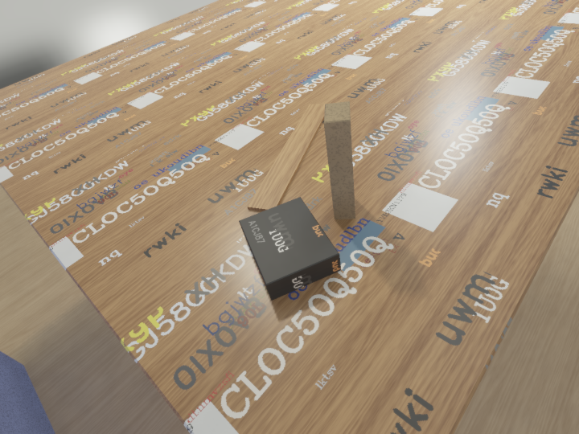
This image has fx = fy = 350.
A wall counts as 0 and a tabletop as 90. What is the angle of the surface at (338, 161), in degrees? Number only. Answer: 0
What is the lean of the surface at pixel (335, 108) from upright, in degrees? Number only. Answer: 90
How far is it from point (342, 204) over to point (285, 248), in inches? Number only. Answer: 3.0
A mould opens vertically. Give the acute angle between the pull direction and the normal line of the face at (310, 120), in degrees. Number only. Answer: 0
